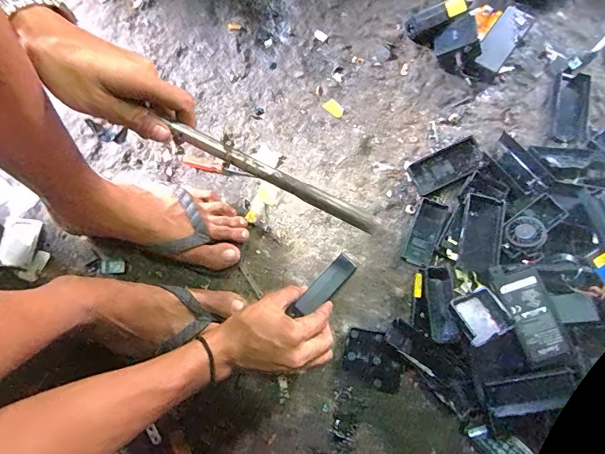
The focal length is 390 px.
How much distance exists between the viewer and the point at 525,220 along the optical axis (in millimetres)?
503

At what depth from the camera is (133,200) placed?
0.460 metres

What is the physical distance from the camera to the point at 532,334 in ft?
1.435

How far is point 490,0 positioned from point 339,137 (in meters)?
0.322

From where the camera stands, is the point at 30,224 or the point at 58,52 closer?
the point at 58,52

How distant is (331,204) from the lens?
1.167ft

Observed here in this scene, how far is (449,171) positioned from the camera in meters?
0.545

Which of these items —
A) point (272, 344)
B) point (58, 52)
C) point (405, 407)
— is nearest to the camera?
point (58, 52)

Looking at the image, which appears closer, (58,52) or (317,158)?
(58,52)

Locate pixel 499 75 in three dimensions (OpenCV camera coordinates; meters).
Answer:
(0.290, -0.223, 0.581)

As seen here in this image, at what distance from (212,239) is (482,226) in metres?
0.344

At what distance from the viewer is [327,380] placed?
1.621 feet

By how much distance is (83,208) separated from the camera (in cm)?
42.8

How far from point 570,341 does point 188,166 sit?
1.695ft

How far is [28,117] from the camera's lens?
1.033 ft

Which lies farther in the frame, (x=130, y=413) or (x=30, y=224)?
(x=30, y=224)

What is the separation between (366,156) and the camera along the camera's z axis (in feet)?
1.804

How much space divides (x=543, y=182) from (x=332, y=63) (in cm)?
33.8

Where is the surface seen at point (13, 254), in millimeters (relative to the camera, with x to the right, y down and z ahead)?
(-376, 36, 513)

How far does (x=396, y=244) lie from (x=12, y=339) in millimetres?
417

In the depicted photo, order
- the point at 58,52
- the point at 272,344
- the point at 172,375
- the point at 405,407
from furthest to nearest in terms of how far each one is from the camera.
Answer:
1. the point at 405,407
2. the point at 272,344
3. the point at 172,375
4. the point at 58,52

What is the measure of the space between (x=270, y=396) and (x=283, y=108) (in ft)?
1.280

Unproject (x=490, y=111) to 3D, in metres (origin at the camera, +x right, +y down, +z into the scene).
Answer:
(0.273, -0.168, 0.571)
